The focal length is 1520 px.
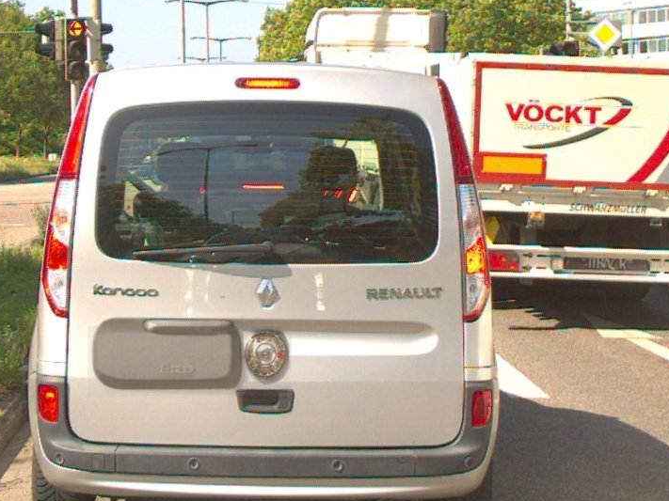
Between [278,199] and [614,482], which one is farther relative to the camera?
[614,482]

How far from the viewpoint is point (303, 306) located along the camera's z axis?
5.37m

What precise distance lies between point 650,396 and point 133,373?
4.91 meters

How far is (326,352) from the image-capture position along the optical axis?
537 cm

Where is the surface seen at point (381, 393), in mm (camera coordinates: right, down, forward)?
(161, 476, 5389)

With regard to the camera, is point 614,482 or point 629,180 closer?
point 614,482

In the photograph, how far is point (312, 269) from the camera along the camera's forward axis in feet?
17.4

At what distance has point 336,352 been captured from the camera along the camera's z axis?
539 centimetres

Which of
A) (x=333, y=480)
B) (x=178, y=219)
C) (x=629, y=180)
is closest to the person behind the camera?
(x=333, y=480)

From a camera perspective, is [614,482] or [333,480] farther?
[614,482]

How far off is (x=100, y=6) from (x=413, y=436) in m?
19.0

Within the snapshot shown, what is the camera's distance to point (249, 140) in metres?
7.96

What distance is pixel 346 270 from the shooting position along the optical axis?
534 centimetres

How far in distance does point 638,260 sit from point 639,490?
6098 mm

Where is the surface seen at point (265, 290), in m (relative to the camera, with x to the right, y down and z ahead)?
(-0.23, 0.13, 5.10)

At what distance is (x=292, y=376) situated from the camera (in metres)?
5.39

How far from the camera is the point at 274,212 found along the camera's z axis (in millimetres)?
6022

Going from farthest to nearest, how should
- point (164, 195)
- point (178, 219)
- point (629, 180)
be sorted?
point (629, 180)
point (178, 219)
point (164, 195)

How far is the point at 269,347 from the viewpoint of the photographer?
5374mm

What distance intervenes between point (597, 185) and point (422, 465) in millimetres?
7637

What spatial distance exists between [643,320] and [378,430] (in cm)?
874

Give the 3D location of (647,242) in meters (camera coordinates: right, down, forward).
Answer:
(2.93, -0.09, 14.52)

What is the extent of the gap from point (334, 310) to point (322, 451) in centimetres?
46
